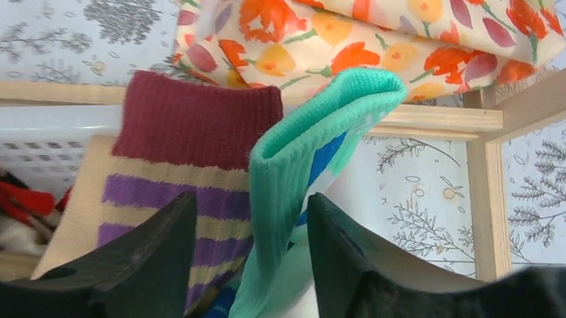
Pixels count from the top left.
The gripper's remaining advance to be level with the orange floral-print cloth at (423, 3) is 0.16 m.
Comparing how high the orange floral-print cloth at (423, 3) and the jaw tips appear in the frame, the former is higher.
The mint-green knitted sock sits 0.04 m from the gripper's fingertips.
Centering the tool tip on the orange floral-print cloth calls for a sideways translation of 0.11 m to the right.
